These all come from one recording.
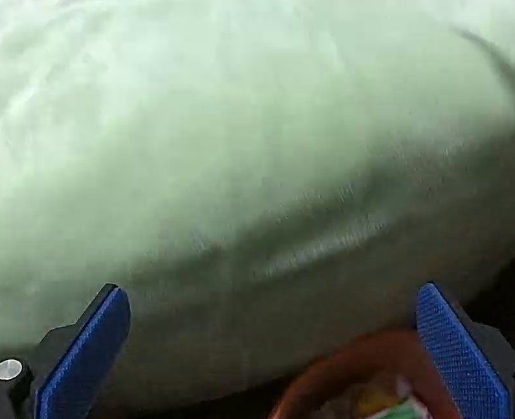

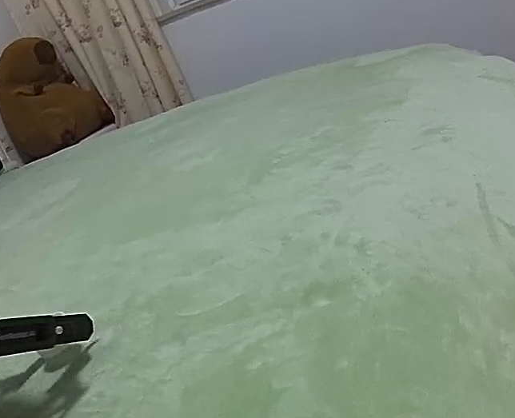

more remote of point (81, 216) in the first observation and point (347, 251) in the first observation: point (347, 251) in the first observation
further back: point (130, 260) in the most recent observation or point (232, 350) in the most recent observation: point (130, 260) in the most recent observation
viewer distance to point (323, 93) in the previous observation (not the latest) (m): 0.159
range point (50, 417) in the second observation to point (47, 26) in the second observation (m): 2.603
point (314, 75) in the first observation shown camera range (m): 0.163
